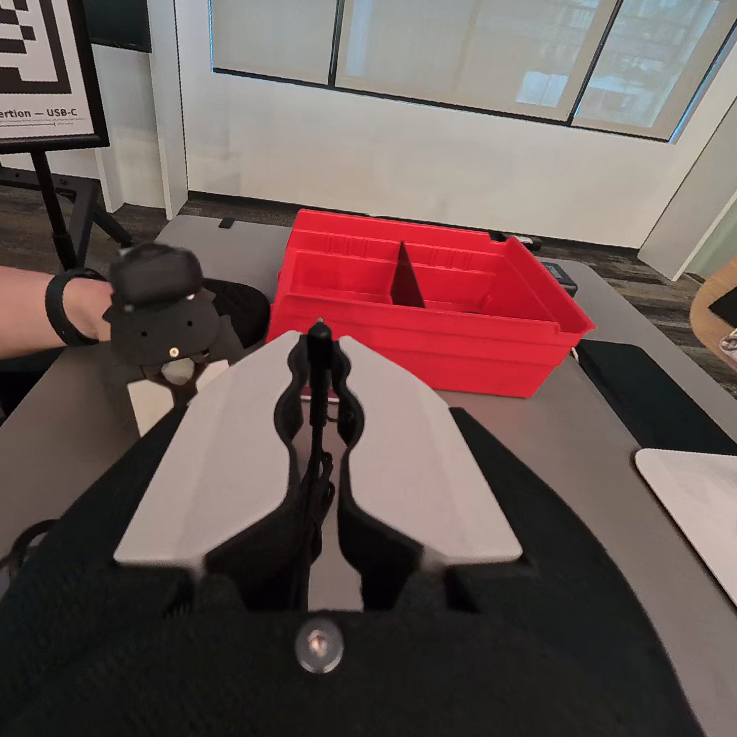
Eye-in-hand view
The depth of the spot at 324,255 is 0.5 metres.
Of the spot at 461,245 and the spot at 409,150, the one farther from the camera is the spot at 409,150.
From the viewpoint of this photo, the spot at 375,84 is 2.5 metres away.
